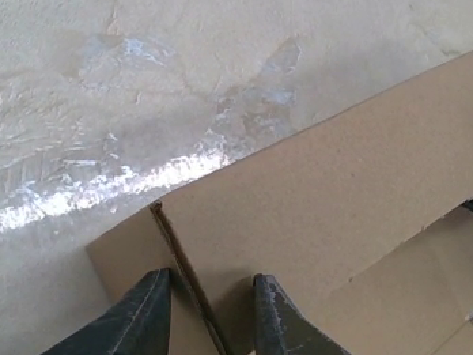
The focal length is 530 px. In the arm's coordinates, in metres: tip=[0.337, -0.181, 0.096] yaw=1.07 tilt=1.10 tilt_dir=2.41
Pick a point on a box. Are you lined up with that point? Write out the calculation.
Box: pixel (314, 208)
Going straight down, the gripper lands at: (210, 283)
Gap right in the picture ≈ 0.033 m
Gap up in the picture ≈ 0.024 m
Picture right, in the arm's axes = (cos(yaw), sin(yaw)) = (cos(1.07), sin(1.07)) = (0.480, 0.877)
Picture up, in the arm's axes = (-sin(yaw), cos(yaw)) = (-0.877, 0.480)
Move = gap right × picture right + gap up × picture up = 0.033 × (0.480, 0.877) + 0.024 × (-0.877, 0.480) = (-0.005, 0.040) m
Goal = tip + move = (0.337, -0.181) + (-0.005, 0.040) = (0.332, -0.141) m
Distance to move = √((-0.005)² + 0.040²) = 0.040 m
Lined up (within 0.02 m)? 0.040 ≥ 0.02, so no
